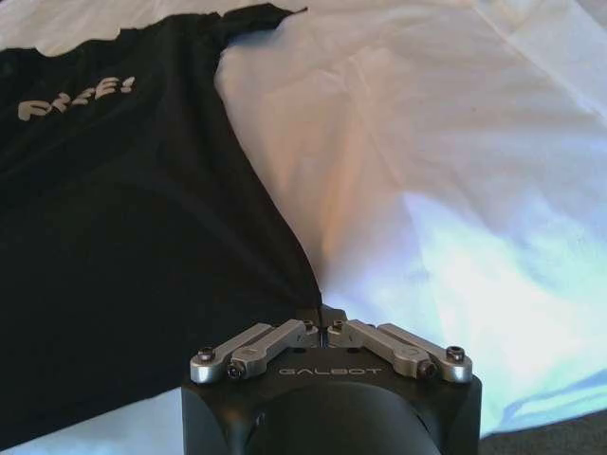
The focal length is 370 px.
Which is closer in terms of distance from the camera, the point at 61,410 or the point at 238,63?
the point at 61,410

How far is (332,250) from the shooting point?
0.256 metres

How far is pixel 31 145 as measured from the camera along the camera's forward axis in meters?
0.398

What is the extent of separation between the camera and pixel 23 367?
0.247 meters

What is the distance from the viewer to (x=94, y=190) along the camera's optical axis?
1.087 feet

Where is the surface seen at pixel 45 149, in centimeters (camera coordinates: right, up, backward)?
(-26.5, 8.2, -38.0)

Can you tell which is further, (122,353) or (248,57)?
(248,57)

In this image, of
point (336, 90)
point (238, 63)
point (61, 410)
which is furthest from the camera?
point (238, 63)

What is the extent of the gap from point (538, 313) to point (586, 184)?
0.301 ft

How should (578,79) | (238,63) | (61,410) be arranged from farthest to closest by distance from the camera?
1. (238,63)
2. (578,79)
3. (61,410)

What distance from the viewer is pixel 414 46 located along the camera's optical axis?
1.182 feet

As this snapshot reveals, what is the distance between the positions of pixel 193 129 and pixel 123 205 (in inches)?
3.92

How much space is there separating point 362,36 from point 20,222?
386mm

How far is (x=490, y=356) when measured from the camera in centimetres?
22.3

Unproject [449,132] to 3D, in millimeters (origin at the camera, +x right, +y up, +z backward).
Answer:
(114, 74, -285)

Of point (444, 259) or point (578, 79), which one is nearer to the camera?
point (444, 259)

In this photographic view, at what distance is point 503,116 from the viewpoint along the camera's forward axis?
280 mm

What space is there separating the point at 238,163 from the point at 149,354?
16.8cm

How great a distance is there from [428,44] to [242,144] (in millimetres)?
204

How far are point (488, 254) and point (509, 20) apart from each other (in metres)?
0.237

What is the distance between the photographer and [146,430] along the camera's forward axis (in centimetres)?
24.2

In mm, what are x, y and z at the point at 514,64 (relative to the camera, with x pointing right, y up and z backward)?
(176, 135, -304)

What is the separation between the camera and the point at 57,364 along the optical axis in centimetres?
24.7
